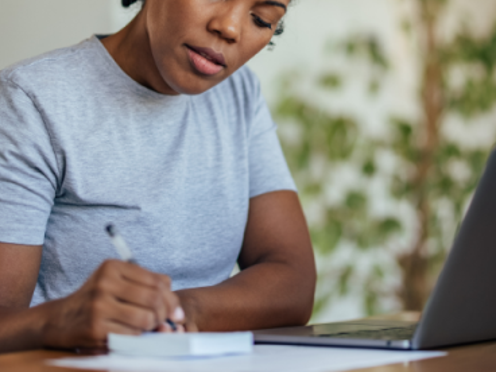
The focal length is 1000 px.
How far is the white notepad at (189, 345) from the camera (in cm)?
88.1
